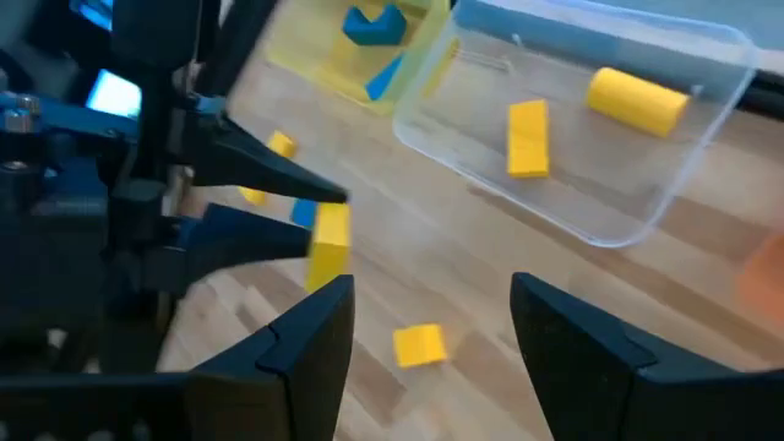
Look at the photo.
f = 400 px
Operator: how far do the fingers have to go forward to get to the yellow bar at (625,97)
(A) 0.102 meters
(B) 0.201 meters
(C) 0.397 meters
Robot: (B)
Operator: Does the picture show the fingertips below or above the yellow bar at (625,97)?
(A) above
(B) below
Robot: (B)
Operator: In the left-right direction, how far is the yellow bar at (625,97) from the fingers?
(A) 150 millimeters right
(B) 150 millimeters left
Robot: (A)
